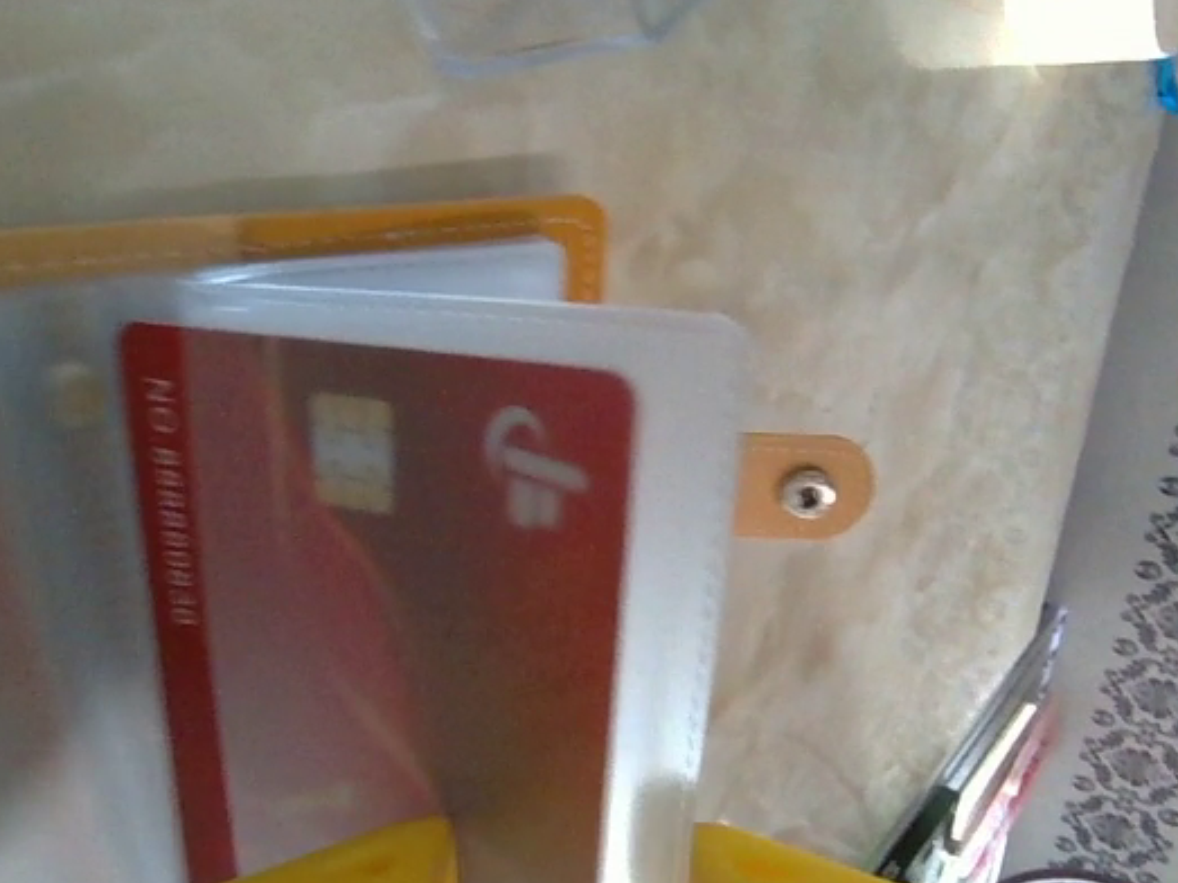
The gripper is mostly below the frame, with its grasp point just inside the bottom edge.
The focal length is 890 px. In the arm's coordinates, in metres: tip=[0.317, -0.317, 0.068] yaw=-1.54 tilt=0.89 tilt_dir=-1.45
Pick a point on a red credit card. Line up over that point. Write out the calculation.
Red credit card: at (370, 580)
Where the gripper would land: (564, 864)
Offset right in the picture ≈ -0.010 m
Offset up in the picture ≈ 0.032 m
Picture right, in the arm's axes = (cos(yaw), sin(yaw)) = (cos(-1.54), sin(-1.54)) = (0.031, -1.000)
Picture up, in the arm's axes = (-sin(yaw), cos(yaw)) = (1.000, 0.031)
Move = offset right × picture right + offset up × picture up = -0.010 × (0.031, -1.000) + 0.032 × (1.000, 0.031) = (0.032, 0.011) m
New position = tip + move = (0.317, -0.317) + (0.032, 0.011) = (0.349, -0.306) m
Length of the move = √(0.032² + 0.011²) = 0.034 m
Lined up before moving (within 0.02 m)? 0.034 ≥ 0.02, so no
